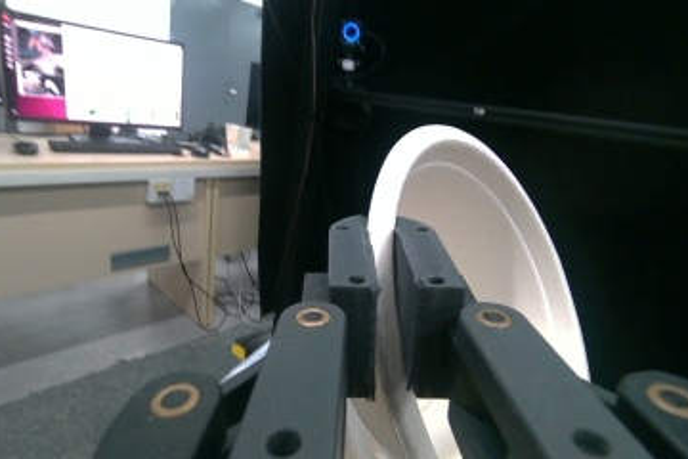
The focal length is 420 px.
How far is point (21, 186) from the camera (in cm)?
120.0
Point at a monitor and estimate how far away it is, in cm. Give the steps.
Pixel: (92, 77)
Edges: (80, 122), (98, 28)
Size in pixels = √((98 − 80)² + (122 − 28)²) = 96 px
Physical size ≈ 35.1 cm
Distance = focal length × physical size / size in pixels = 420 × 35.1 / 96 = 153.6 cm
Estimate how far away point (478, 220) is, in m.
0.211
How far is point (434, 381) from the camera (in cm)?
8.1
